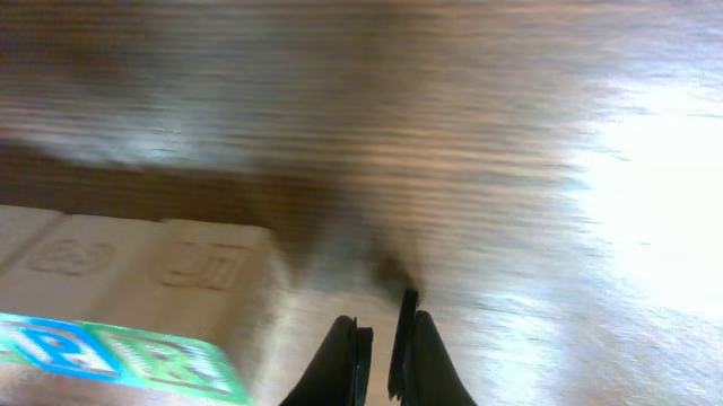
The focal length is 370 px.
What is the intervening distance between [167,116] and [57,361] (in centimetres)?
6.6

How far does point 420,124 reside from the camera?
64mm

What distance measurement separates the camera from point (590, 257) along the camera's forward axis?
0.076 meters

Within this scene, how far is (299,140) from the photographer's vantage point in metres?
0.070

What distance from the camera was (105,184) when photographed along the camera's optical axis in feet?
0.291

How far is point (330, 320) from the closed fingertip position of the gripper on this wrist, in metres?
0.017

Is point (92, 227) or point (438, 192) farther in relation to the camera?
point (92, 227)

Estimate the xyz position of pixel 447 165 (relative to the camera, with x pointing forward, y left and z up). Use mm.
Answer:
(68, -17, 7)

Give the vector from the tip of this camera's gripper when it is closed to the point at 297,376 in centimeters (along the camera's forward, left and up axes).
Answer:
(4.5, 2.3, -3.2)

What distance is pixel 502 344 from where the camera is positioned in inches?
3.98

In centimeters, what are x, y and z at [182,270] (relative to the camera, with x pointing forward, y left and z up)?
(8.0, 3.9, -1.5)

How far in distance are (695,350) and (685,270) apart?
31 mm

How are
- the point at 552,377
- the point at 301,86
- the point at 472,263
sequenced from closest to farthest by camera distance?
the point at 301,86
the point at 472,263
the point at 552,377

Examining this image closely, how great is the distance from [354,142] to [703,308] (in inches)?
3.29

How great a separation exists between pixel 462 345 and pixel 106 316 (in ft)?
0.292

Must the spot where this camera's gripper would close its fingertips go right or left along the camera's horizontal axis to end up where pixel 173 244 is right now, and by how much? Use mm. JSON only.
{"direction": "left", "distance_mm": 43}

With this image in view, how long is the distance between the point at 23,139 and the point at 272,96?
0.214ft

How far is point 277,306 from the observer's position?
9.4cm

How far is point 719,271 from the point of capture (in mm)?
72

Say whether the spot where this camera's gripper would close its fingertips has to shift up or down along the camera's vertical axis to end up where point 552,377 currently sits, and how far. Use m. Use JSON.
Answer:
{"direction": "down", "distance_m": 0.017}

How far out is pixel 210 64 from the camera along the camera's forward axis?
0.208 ft

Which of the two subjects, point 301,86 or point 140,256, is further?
point 140,256

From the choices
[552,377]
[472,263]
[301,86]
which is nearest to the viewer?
[301,86]

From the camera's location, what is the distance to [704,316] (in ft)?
0.263

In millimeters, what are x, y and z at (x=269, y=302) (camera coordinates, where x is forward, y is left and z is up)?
(89, 22, -25)

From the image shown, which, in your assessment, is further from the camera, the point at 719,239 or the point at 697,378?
the point at 697,378
